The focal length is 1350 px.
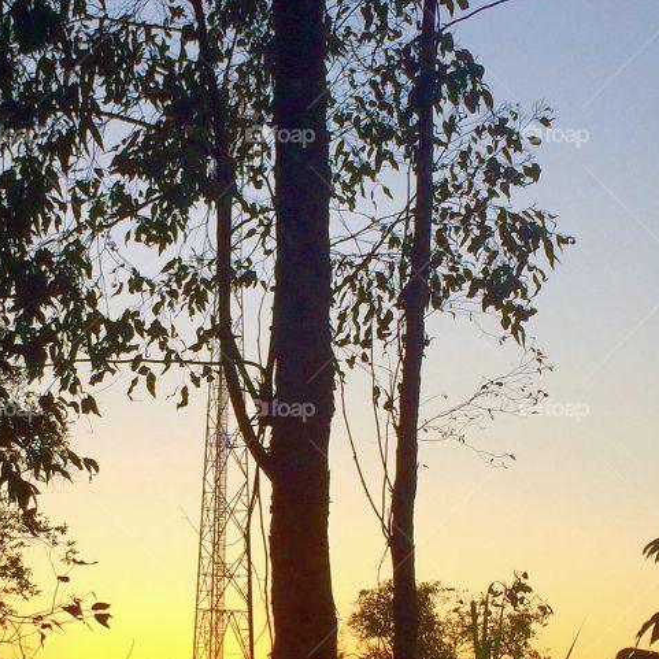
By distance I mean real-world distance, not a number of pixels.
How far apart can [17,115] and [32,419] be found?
2142mm

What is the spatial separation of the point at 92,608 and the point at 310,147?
299 cm

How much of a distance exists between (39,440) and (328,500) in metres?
1.93

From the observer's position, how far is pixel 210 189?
972 cm

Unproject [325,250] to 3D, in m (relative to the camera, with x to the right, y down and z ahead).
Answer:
(-0.03, -0.47, 8.04)

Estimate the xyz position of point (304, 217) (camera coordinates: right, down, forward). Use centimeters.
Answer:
(-15, -66, 802)

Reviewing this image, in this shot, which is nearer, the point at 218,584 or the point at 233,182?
the point at 233,182

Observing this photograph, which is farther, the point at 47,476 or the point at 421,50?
the point at 421,50

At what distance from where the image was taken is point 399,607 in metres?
9.45

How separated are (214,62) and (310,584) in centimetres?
411

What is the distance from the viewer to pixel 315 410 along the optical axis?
7699mm

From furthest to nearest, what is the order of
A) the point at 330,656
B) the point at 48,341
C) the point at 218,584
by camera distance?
the point at 218,584, the point at 48,341, the point at 330,656

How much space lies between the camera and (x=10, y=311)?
8899 mm

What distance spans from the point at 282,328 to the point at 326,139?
1.23 metres

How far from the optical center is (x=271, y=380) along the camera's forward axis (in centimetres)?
802

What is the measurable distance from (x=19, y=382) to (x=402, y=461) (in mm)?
2802

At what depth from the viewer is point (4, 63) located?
8963 mm

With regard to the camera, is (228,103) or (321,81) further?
(228,103)

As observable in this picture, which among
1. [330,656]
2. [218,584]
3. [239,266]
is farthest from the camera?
[218,584]

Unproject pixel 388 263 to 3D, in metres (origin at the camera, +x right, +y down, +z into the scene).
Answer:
(0.48, -0.54, 11.33)

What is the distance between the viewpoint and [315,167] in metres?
8.11

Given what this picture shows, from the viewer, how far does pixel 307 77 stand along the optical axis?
831 cm

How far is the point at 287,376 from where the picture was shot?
7.77 m
